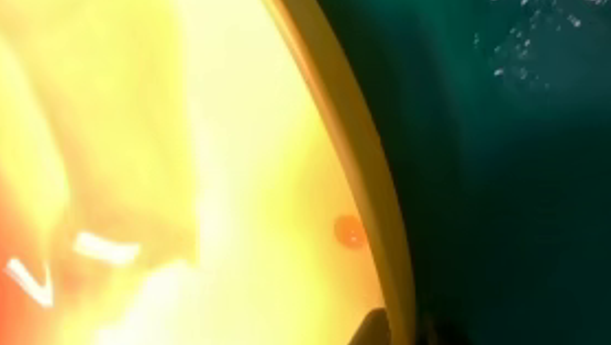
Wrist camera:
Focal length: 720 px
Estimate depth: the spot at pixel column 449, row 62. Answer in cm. Roughly 8.8 cm.
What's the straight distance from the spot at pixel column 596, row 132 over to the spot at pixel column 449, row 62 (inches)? Roughly 0.8 in.
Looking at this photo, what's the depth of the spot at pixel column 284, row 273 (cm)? Roughly 10.8 cm.
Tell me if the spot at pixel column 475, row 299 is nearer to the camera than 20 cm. Yep.
